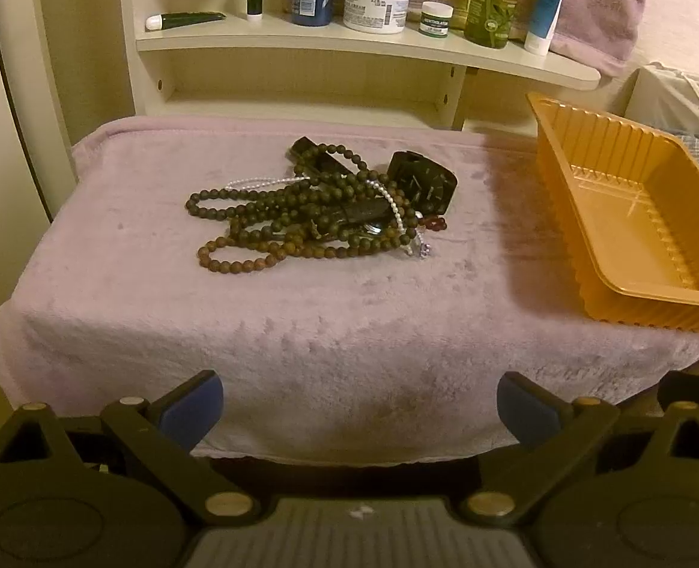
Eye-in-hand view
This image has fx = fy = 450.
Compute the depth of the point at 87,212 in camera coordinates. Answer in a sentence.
Its depth is about 314mm.
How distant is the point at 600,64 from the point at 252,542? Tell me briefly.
559mm or so.
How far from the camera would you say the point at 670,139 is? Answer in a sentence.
The point at 670,139 sits about 388mm away.
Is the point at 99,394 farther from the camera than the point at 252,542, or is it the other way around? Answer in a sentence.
That's the point at 99,394.
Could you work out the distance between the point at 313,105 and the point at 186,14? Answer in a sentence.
My estimate is 172mm.
